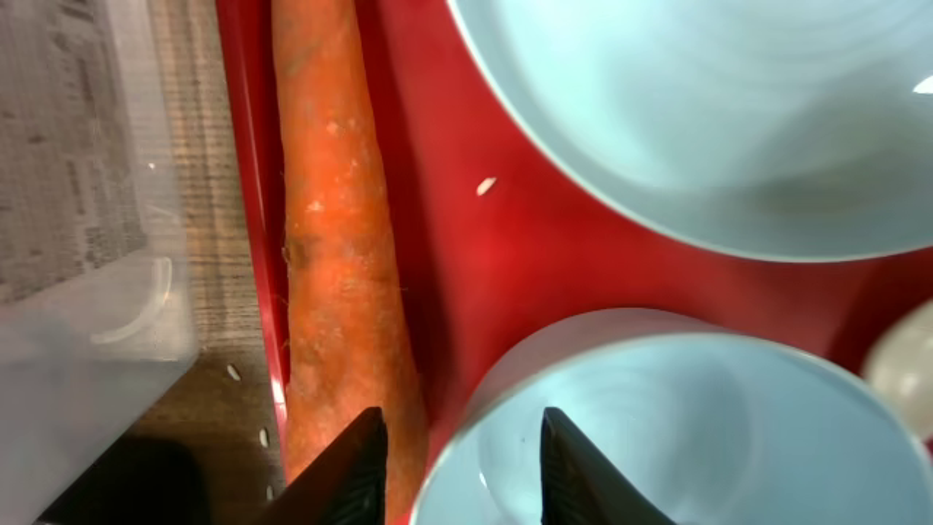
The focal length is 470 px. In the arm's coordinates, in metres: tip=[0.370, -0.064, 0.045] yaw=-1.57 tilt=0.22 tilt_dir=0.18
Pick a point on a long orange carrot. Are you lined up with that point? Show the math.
Long orange carrot: at (354, 374)
Going straight down, the gripper lands at: (471, 335)
Error right in the picture ≈ -0.027 m
Error up in the picture ≈ 0.003 m
Picture right, in the arm's axes = (cos(yaw), sin(yaw)) = (cos(-1.57), sin(-1.57)) = (0.001, -1.000)
Picture up, in the arm's axes = (-sin(yaw), cos(yaw)) = (1.000, 0.001)
Move = error right × picture right + error up × picture up = -0.027 × (0.001, -1.000) + 0.003 × (1.000, 0.001) = (0.003, 0.027) m
New position = tip + move = (0.370, -0.064) + (0.003, 0.027) = (0.373, -0.037) m
Distance to move = √(0.003² + 0.027²) = 0.027 m
Lined up (within 0.02 m)? 0.027 ≥ 0.02, so no
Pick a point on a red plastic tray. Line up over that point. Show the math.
Red plastic tray: at (519, 255)
Going straight down, the gripper lands at: (471, 335)
Error right in the picture ≈ 0.013 m
Error up in the picture ≈ 0.025 m
Picture right, in the arm's axes = (cos(yaw), sin(yaw)) = (cos(-1.57), sin(-1.57)) = (0.001, -1.000)
Picture up, in the arm's axes = (-sin(yaw), cos(yaw)) = (1.000, 0.001)
Move = error right × picture right + error up × picture up = 0.013 × (0.001, -1.000) + 0.025 × (1.000, 0.001) = (0.025, -0.013) m
New position = tip + move = (0.370, -0.064) + (0.025, -0.013) = (0.395, -0.077) m
Distance to move = √(0.025² + (-0.013)²) = 0.028 m
Lined up to begin with (within 0.02 m)? 0.028 ≥ 0.02, so no
